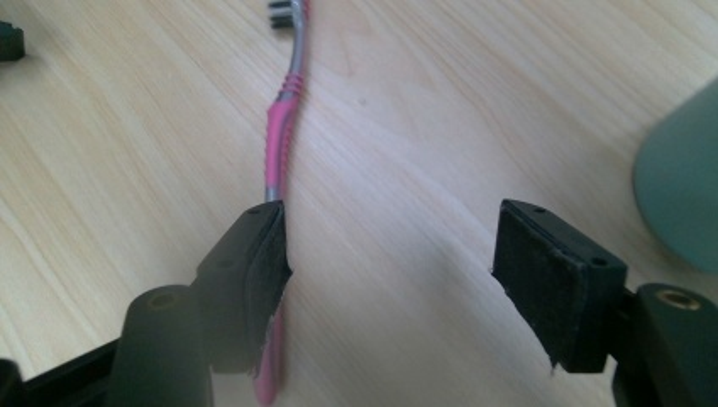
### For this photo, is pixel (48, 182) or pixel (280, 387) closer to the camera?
Pixel (280, 387)

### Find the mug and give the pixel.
(681, 182)

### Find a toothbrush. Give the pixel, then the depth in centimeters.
(280, 141), 15.7 centimetres

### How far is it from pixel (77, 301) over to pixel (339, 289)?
Roughly 11.3 centimetres

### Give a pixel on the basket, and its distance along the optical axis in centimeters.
This photo doesn't show any basket.

